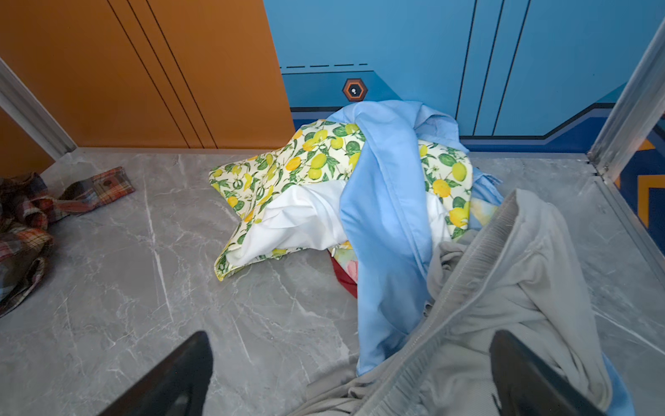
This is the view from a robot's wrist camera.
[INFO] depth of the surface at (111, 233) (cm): 52.4
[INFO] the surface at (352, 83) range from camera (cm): 50.3
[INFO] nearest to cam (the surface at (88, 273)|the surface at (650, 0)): surface at (650, 0)
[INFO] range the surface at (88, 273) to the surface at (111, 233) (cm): 7.3
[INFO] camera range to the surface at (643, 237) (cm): 36.1
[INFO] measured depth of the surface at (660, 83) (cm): 37.0
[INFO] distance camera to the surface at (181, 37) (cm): 50.7
